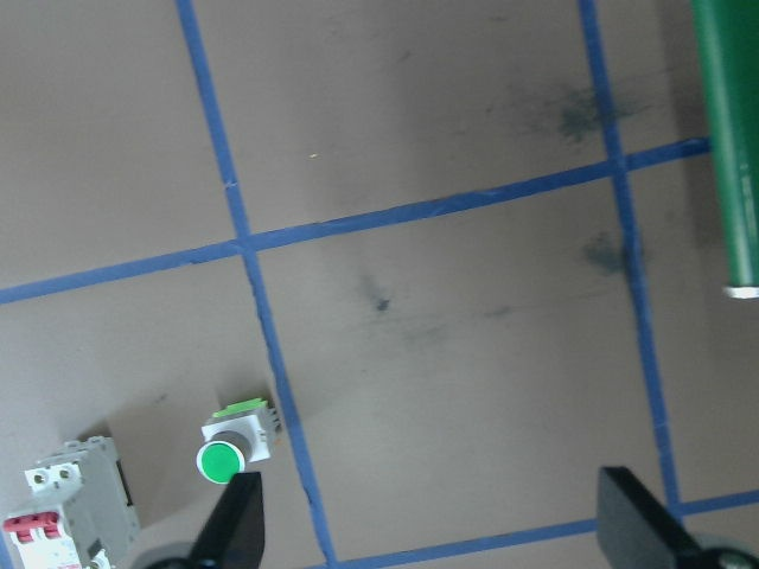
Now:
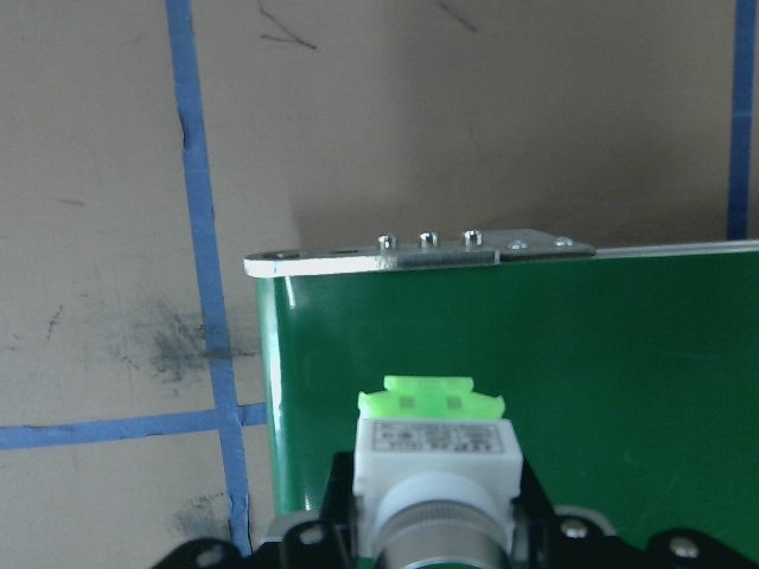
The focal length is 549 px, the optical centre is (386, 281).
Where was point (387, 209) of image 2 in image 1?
out of view
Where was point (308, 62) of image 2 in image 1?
out of view
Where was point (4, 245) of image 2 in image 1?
[454, 58]
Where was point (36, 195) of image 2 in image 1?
[474, 17]
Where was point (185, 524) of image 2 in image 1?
[589, 255]
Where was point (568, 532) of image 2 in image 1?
on the gripper
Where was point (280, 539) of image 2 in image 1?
on the gripper
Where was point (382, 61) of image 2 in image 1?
out of view
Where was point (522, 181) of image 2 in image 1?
out of view
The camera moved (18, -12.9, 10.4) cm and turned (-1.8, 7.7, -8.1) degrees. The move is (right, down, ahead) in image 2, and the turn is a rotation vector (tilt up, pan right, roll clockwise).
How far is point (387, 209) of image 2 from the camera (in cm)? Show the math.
Same point in image 1: out of view, so can't triangulate
Depth by eye ~ 24.3 cm
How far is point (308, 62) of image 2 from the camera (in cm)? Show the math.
Same point in image 1: out of view, so can't triangulate
Depth by eye ~ 23.0 cm
